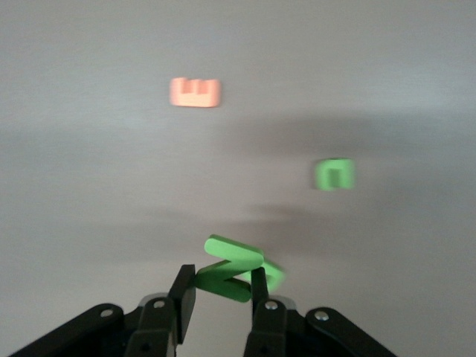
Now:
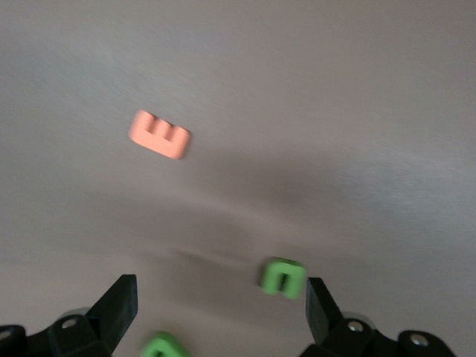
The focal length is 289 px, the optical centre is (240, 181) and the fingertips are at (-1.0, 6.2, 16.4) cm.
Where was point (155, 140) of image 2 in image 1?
[192, 97]
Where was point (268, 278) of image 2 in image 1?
[321, 179]
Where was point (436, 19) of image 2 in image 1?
out of view
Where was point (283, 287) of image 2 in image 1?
[337, 183]
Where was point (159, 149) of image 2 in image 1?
[199, 104]
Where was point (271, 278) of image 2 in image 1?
[323, 177]
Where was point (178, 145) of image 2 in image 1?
[213, 95]
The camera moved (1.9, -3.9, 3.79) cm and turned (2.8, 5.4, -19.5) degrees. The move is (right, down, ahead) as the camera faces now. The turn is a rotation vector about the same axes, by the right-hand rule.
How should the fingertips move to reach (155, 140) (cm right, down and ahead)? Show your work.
Match in image 1: (192, 97)
Lens distortion: small
With the camera's turn undone = (192, 97) rotated by (-2.8, -5.4, 19.5) degrees = (194, 95)
Parallax in y = 95 - 140 = -45 px
Pixels from centre = 95 - 181 = -86 px
Depth = (focal length * move down - pixels from centre * move ahead) / parallax = (289 * (-3.9) - (-86) * 3.79) / (-45) = (-1127.1 - (-325.94)) / (-45) = -801.16 / (-45) = 17.8 cm
Right of the camera = (x - centre x) * depth / focal length = (155 - 240) * 17.8 / 289 = -5.2 cm
Down from the camera = (y - centre y) * depth / focal length = (140 - 181) * 17.8 / 289 = -2.5 cm
Offset = (right, down, depth) - fingertips = (-5.2, -2.5, 17.8) - (-1.0, 6.2, 16.4) = (-4.2, -8.7, 1.4) cm
If I closed now, would that point be between the fingertips? no
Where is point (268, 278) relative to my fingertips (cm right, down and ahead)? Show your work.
Match in image 1: (321, 179)
Lens distortion: small
With the camera's turn undone = (321, 179) rotated by (-2.8, -5.4, 19.5) degrees = (287, 215)
Parallax in y = 215 - 278 = -63 px
Pixels from centre = 215 - 181 = 34 px
Depth = (focal length * move down - pixels from centre * move ahead) / parallax = (289 * (-3.9) - 34 * 3.79) / (-63) = (-1127.1 - 128.86) / (-63) = -1255.96 / (-63) = 19.9 cm
Right of the camera = (x - centre x) * depth / focal length = (268 - 240) * 19.9 / 289 = 1.9 cm
Down from the camera = (y - centre y) * depth / focal length = (278 - 181) * 19.9 / 289 = 6.7 cm
Offset = (right, down, depth) - fingertips = (1.9, 6.7, 19.9) - (-1.0, 6.2, 16.4) = (2.9, 0.5, 3.5) cm
If I closed now, would that point be between the fingertips? no
